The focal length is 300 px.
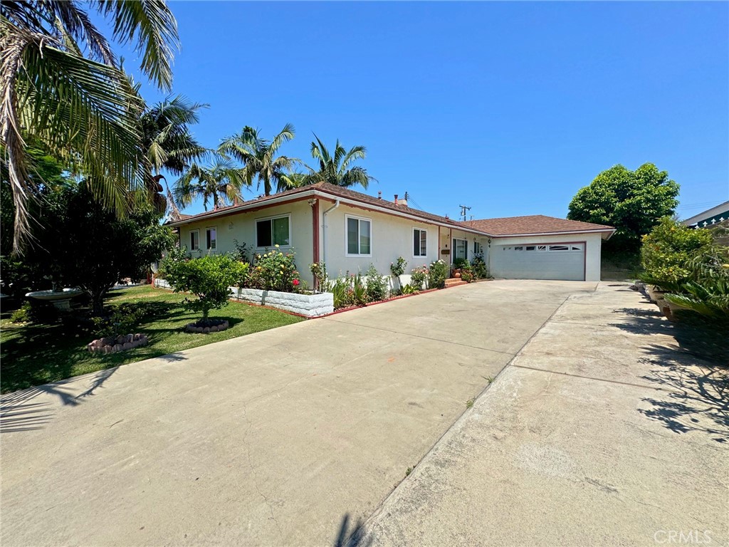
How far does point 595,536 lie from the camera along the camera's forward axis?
1661 mm

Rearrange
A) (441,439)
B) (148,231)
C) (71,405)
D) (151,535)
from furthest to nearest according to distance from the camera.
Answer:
(148,231) > (71,405) > (441,439) > (151,535)

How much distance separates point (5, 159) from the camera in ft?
14.3

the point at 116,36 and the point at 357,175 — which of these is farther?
the point at 357,175

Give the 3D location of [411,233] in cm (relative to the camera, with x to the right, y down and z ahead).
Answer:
(220, -187, 1387)

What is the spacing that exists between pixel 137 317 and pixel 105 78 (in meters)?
4.01

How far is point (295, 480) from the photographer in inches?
85.6

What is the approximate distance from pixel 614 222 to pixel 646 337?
20.7 metres

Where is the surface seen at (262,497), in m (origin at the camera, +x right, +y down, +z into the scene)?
(-0.69, 1.51, 2.01)

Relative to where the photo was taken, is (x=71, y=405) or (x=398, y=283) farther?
(x=398, y=283)

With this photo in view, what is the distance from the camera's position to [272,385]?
3816 mm

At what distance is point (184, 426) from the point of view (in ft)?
9.46

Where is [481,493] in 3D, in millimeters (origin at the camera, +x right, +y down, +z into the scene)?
(790, 1482, 2012)

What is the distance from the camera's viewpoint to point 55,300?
9477mm

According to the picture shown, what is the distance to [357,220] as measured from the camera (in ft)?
35.7

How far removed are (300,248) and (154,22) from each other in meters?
6.14

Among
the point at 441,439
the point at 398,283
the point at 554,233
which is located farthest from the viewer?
the point at 554,233

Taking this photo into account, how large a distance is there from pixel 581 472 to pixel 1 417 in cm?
544

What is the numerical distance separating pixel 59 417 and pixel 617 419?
5.60 metres

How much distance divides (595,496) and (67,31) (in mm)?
10540

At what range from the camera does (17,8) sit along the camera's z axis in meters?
5.29

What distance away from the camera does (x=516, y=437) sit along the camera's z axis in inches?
104

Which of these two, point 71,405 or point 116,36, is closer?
point 71,405
